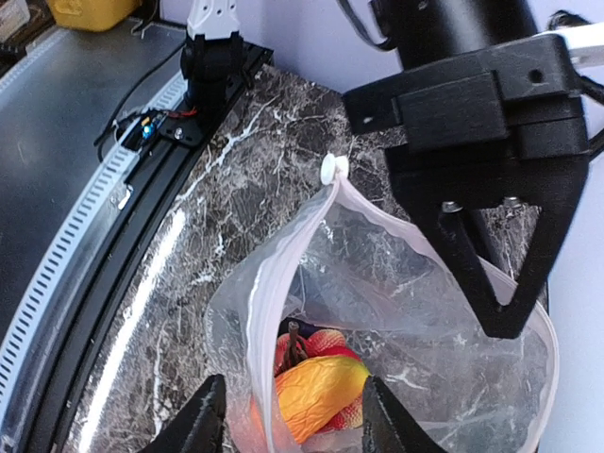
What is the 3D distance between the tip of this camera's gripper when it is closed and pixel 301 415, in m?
0.112

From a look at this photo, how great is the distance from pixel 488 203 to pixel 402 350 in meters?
0.368

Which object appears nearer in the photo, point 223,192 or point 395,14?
point 395,14

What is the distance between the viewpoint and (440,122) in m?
0.069

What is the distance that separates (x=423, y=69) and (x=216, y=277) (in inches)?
13.95

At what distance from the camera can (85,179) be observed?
1.278ft

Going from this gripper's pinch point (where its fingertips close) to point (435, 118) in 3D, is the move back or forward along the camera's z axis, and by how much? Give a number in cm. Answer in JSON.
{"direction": "back", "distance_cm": 2.5}

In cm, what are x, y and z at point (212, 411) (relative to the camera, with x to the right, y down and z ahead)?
(-2.2, 4.9, 7.5)

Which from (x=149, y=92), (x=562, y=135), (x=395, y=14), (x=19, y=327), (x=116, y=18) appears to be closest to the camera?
(x=562, y=135)

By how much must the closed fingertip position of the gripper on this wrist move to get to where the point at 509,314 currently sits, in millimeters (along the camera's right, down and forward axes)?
(83, -18, 9)

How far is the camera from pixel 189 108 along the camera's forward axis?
47.3cm

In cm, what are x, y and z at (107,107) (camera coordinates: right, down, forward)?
(-30.9, -19.9, 45.1)

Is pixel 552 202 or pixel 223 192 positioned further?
pixel 223 192

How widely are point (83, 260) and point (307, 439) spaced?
1.078 feet

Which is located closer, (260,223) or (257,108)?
(260,223)

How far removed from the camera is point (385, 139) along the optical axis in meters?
0.567

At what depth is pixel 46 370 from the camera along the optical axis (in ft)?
0.904

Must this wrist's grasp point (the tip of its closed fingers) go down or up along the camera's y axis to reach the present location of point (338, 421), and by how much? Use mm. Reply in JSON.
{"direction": "down", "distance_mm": 89}

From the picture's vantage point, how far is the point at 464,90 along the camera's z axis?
62mm

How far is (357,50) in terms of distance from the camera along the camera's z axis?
55.3 centimetres

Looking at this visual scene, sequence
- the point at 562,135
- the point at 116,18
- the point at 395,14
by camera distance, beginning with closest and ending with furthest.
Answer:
the point at 562,135
the point at 395,14
the point at 116,18

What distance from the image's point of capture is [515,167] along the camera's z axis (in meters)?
0.075

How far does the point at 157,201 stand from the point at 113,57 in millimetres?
356

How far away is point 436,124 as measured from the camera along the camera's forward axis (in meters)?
0.069

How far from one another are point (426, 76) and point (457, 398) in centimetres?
47.3

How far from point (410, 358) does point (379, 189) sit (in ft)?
0.869

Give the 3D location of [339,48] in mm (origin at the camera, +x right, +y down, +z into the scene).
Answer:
(90, -347, 560)
